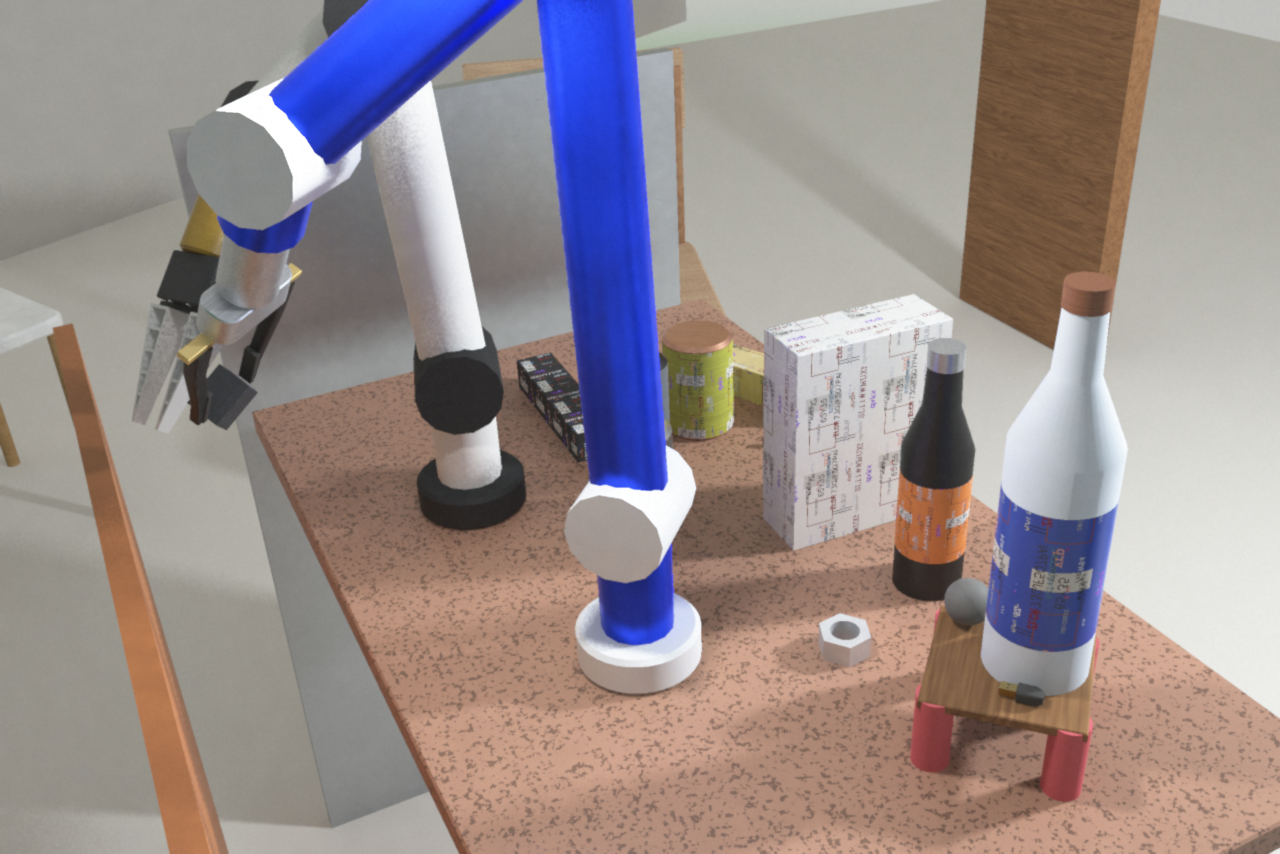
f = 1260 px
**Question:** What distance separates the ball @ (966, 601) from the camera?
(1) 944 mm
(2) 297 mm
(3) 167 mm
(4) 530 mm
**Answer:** 1

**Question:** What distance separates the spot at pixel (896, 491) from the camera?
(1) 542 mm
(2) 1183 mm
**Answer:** 2

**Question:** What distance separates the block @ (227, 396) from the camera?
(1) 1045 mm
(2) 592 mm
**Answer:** 1

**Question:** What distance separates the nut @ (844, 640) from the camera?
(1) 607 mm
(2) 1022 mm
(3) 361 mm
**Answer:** 2

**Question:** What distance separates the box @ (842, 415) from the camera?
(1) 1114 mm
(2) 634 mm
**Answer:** 1

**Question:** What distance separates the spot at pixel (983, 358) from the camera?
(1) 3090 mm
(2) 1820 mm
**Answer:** 1

